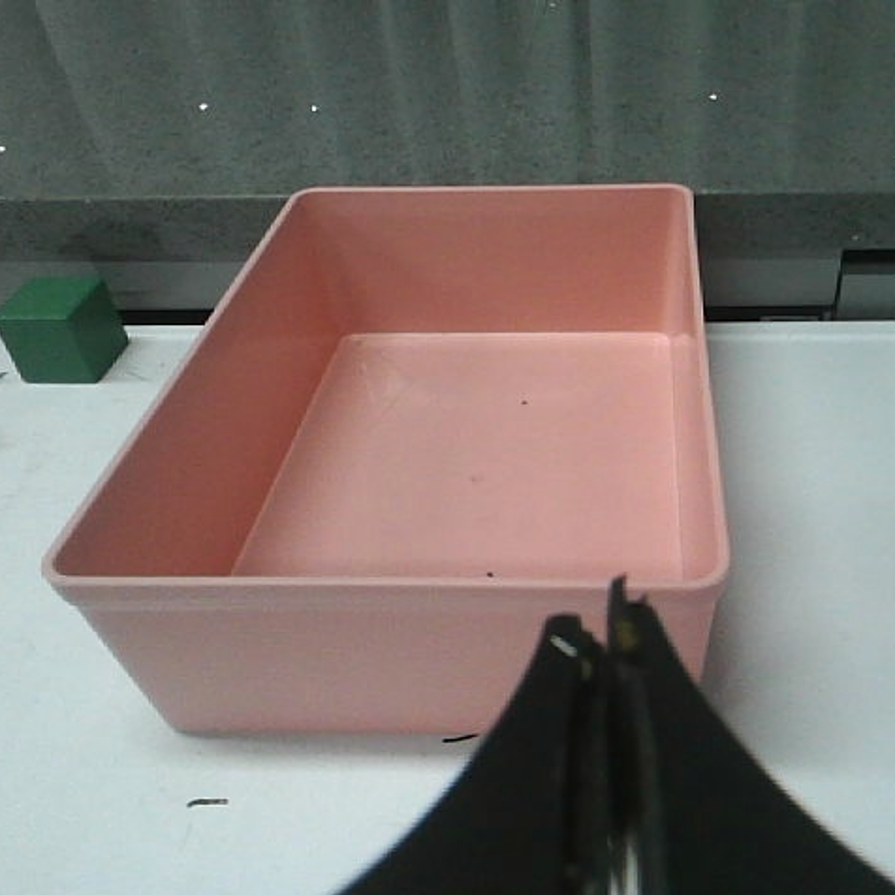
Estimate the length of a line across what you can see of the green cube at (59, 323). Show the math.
Physical size ≈ 7.4 cm
Opposite edges: (37, 279), (89, 383)
Apparent size = √((89 - 37)² + (383 - 279)²) = 116 px
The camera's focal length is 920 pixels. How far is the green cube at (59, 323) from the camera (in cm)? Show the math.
Depth = focal length × physical size / apparent size = 920 × 7.4 / 116 = 58.7 cm
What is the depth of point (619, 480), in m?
0.495
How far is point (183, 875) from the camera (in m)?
0.339
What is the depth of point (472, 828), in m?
0.071
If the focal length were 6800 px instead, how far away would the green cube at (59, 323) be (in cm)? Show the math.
Depth = focal length × physical size / apparent size = 6800 × 7.4 / 116 = 433.8 cm
